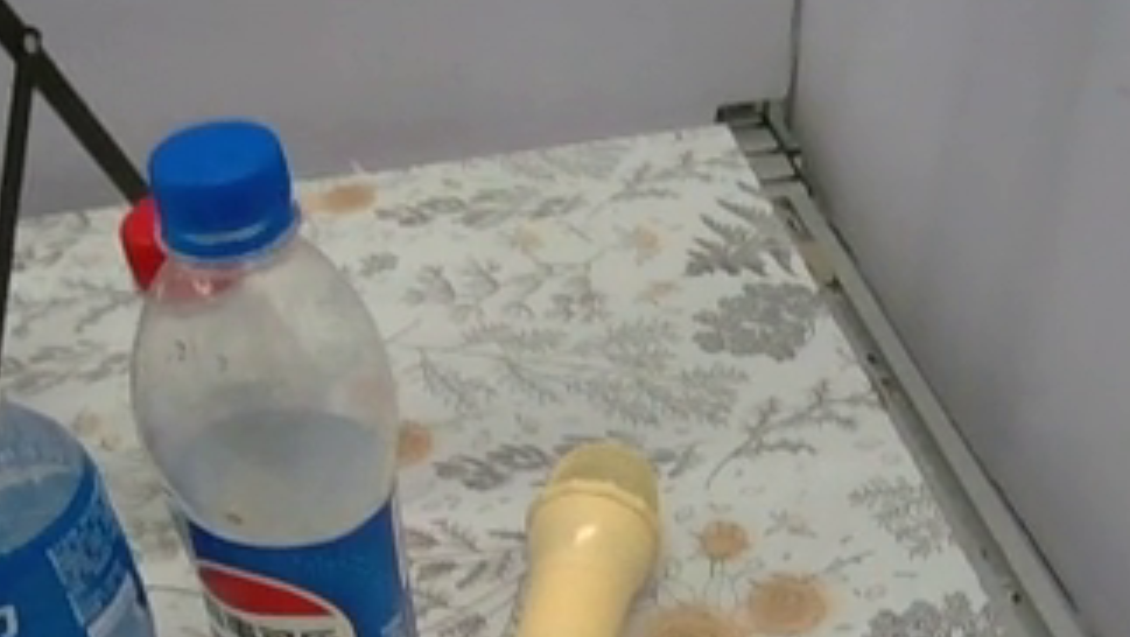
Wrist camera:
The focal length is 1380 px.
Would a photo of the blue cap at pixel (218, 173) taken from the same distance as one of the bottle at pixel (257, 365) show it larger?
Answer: No.
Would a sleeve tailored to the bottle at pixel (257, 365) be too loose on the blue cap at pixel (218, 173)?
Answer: Yes.
